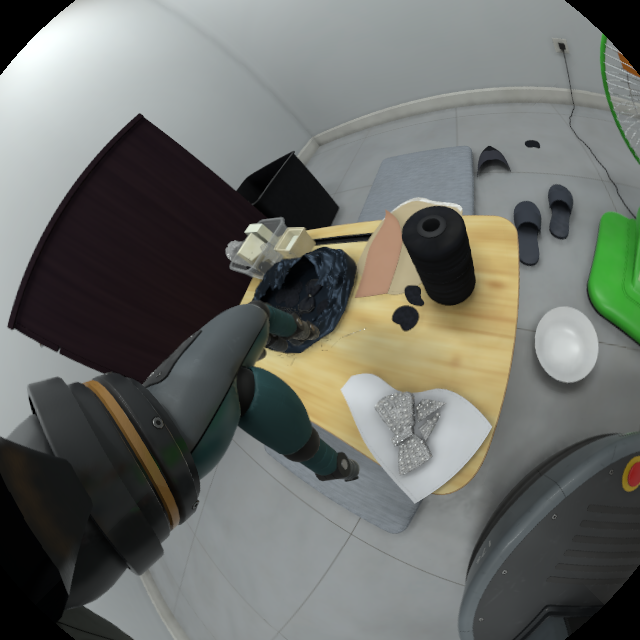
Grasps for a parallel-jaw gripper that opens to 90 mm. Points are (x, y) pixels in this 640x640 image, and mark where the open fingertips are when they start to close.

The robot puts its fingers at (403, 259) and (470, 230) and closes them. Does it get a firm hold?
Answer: Yes

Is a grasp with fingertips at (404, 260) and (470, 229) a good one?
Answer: Yes

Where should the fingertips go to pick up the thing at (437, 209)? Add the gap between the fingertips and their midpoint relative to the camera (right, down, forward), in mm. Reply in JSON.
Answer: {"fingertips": [[401, 256], [474, 233]], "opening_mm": 90, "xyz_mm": [131, -84, 240]}

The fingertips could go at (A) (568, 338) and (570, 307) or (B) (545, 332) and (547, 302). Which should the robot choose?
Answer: A

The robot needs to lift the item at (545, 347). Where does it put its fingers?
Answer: [[572, 358], [587, 378]]

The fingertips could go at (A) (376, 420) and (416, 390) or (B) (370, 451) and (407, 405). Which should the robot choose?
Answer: A

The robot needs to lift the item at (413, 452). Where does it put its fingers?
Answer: [[387, 438], [455, 408]]

